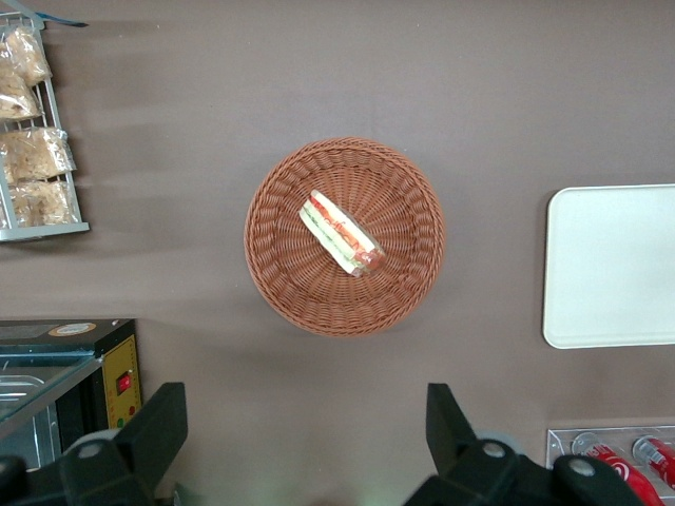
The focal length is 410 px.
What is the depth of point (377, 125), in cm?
60.4
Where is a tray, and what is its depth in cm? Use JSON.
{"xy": [610, 245], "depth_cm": 63.7}
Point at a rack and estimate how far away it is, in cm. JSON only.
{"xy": [13, 232], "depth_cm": 49.3}
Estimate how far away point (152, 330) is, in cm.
64.4
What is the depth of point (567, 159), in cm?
61.8
